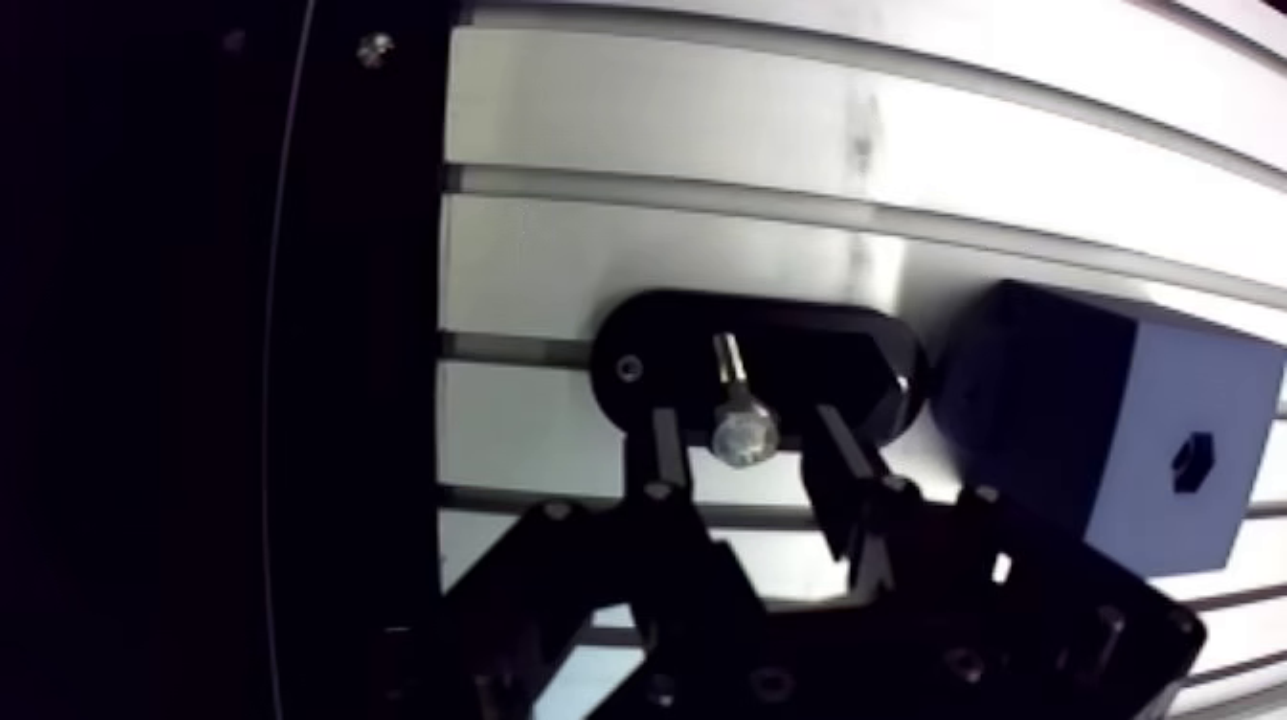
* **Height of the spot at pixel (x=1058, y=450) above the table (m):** 0.05
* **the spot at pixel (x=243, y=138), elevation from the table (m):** 0.00
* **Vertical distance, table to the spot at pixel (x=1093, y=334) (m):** 0.05
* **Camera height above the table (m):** 0.21
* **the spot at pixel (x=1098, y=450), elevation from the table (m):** 0.07
